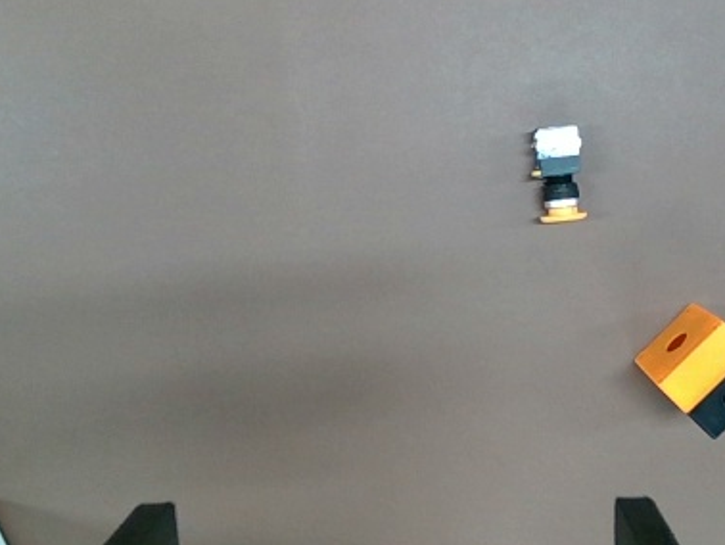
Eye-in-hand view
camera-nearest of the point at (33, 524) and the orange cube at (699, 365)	orange cube at (699, 365)
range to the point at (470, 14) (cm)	59.2
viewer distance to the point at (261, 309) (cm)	65.2
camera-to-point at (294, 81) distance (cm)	61.7
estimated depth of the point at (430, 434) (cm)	65.7
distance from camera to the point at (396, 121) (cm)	61.4
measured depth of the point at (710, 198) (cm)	59.6
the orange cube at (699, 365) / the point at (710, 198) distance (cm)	14.7
